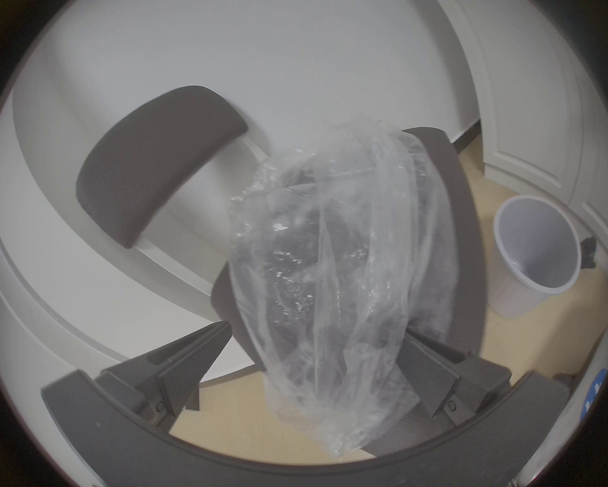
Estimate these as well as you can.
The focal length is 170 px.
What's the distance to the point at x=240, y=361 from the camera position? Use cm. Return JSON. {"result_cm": 50.4}
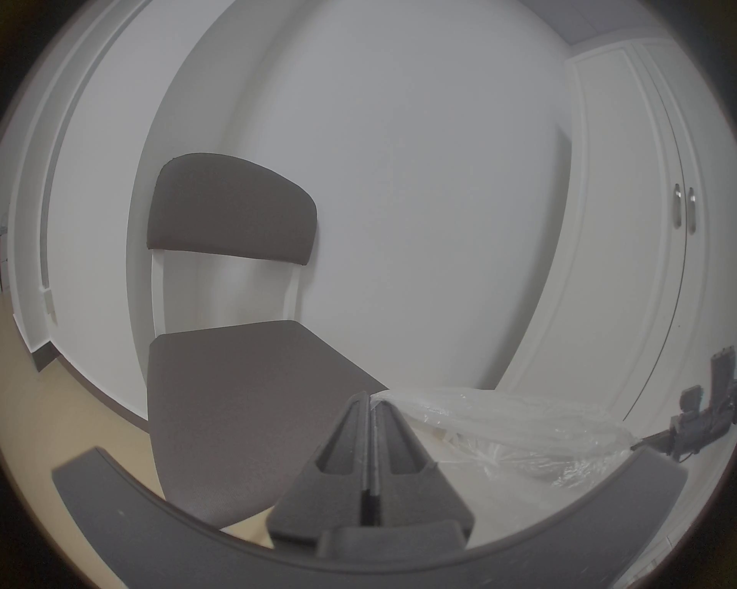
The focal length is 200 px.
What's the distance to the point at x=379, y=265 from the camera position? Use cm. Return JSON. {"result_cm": 61.4}
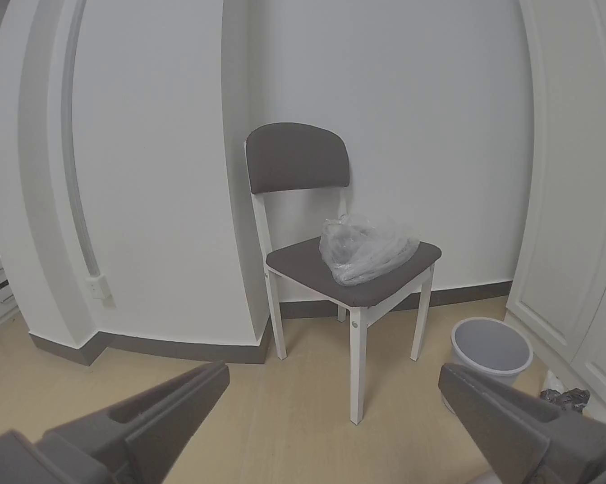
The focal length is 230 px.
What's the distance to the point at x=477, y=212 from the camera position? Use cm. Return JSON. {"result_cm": 87.3}
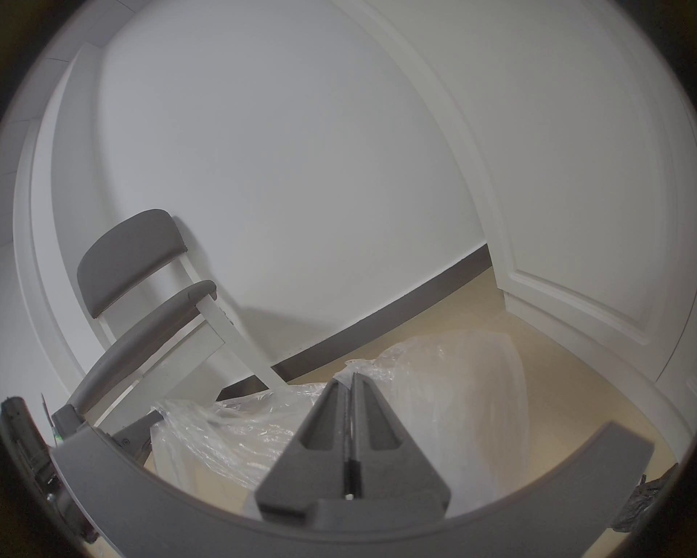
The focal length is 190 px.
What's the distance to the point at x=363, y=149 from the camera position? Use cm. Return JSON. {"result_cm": 46.2}
